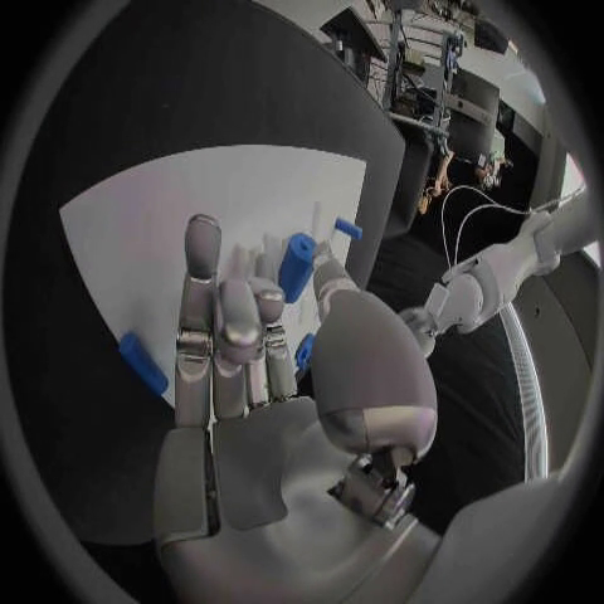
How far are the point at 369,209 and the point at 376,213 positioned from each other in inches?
3.84

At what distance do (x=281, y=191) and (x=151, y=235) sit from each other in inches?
4.45

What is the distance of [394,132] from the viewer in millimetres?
324

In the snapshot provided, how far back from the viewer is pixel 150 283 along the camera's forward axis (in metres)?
0.088

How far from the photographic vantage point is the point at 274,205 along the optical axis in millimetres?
149

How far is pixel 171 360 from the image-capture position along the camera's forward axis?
0.123 m

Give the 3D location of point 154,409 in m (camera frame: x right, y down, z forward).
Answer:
(-0.139, 0.084, 0.118)

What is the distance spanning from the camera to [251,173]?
0.115m

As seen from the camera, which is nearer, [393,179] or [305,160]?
[305,160]

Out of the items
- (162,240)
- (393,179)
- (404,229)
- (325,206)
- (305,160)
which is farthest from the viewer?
(404,229)

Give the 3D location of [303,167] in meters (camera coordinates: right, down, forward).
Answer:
(0.007, -0.110, 0.154)

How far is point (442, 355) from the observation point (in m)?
0.965

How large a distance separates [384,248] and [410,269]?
0.420 metres

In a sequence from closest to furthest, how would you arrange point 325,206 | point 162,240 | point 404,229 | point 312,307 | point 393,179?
point 162,240 < point 325,206 < point 312,307 < point 393,179 < point 404,229

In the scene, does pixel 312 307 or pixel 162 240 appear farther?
pixel 312 307

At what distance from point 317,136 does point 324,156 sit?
0.022 metres

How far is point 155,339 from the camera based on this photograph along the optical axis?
104 mm

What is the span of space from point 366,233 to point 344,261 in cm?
14.7

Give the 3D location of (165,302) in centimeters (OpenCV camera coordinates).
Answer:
(-9.6, 0.0, 10.2)

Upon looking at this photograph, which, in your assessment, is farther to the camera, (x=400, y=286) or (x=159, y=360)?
(x=400, y=286)

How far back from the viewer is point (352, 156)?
224mm

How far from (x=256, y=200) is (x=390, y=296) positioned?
1608 millimetres

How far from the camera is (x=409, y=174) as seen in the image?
105.4 centimetres
